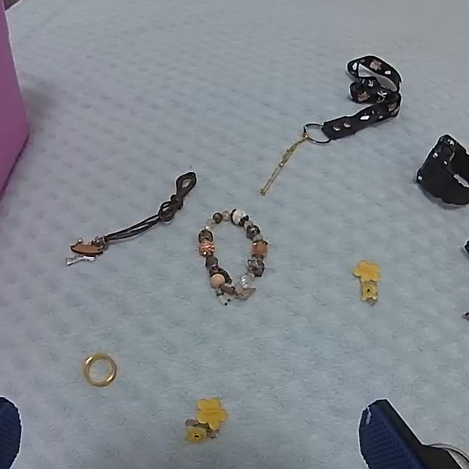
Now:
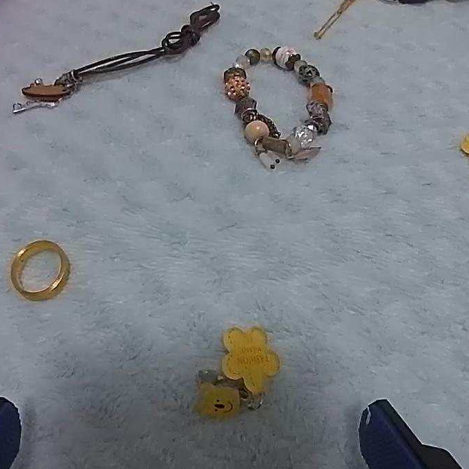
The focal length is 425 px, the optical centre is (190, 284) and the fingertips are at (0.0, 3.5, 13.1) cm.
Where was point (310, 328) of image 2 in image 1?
[244, 396]
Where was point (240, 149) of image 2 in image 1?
[207, 292]
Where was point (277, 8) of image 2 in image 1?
[237, 166]
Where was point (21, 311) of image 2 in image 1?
[90, 392]
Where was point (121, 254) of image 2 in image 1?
[143, 360]
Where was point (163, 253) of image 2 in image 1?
[165, 359]
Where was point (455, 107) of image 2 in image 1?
[356, 239]
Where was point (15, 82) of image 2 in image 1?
[63, 237]
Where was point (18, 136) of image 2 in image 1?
[72, 281]
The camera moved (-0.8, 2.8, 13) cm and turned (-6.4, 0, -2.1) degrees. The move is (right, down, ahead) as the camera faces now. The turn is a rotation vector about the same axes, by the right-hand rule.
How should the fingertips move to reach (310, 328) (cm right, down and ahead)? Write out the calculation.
In image 1: (244, 396)
Lens distortion: small
Corrected for the turn = (244, 396) rotated by (6.4, 0, 2.1) degrees = (240, 348)
Disparity in x = 240 - 310 = -70 px
Pixels from centre = 240 - 190 = 50 px
Depth = (focal length × move right - pixels from centre × move ahead) / disparity = (425 × (-0.8) - 50 × 13) / (-70) = (-340 - 650) / (-70) = -990 / (-70) = 14.1 cm
Right of the camera = (x - centre x) × depth / focal length = (310 - 190) × 14.1 / 425 = 4.0 cm
Down from the camera = (y - centre y) × depth / focal length = (328 - 284) × 14.1 / 425 = 1.5 cm
From the fingertips = (right, down, depth) - fingertips = (4.0, 1.5, 14.1) - (0.0, 3.5, 13.1) = (4.0, -2.0, 1.0) cm
If I closed now, would that point be between the fingertips? maybe
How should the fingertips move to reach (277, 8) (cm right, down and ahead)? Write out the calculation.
In image 1: (237, 166)
Lens distortion: too large to triangulate
Depth ≈ 21.5 cm
Right of the camera ≈ 5.3 cm
Down from the camera ≈ -16.7 cm
From the fingertips = (right, down, depth) - fingertips = (5.3, -16.7, 21.5) - (0.0, 3.5, 13.1) = (5.3, -20.2, 8.4) cm
If I closed now, would that point be between the fingertips? no
